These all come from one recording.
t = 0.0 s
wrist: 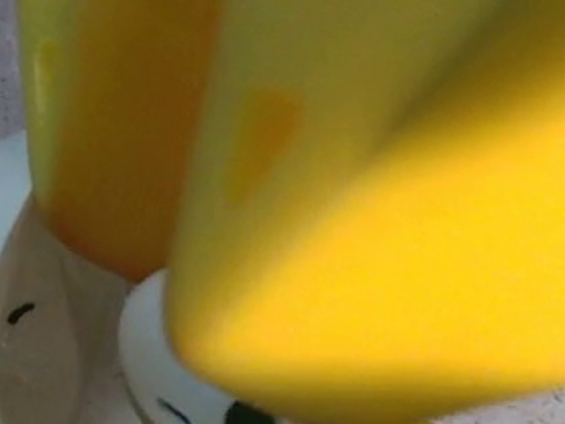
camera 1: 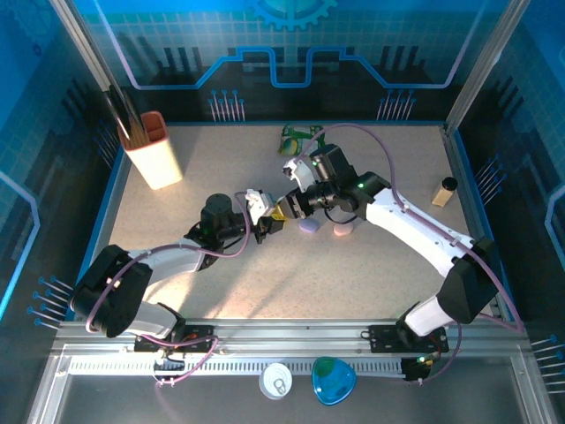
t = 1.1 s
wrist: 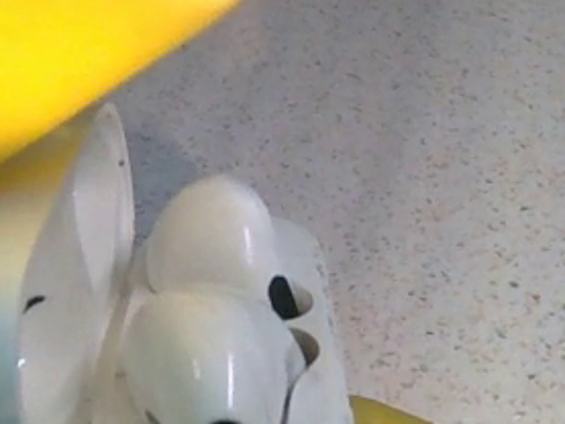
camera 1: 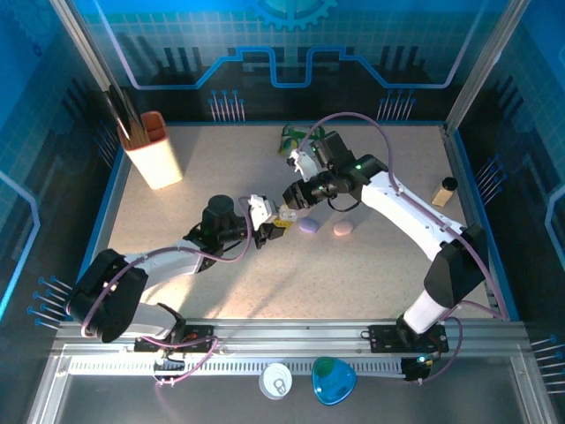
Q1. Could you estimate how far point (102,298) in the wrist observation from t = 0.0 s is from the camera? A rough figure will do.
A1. The depth of point (102,298) in the wrist observation from t = 0.0 s is 0.07 m.

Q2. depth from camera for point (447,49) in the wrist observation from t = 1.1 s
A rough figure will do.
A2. The depth at point (447,49) in the wrist observation from t = 1.1 s is 0.48 m.

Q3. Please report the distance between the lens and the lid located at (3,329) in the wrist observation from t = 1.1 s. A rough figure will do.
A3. The depth at the lid located at (3,329) in the wrist observation from t = 1.1 s is 0.05 m.

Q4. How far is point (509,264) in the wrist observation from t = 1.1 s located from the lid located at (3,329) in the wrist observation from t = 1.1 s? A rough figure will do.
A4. A string stretched from point (509,264) in the wrist observation from t = 1.1 s to the lid located at (3,329) in the wrist observation from t = 1.1 s would measure 0.32 m.

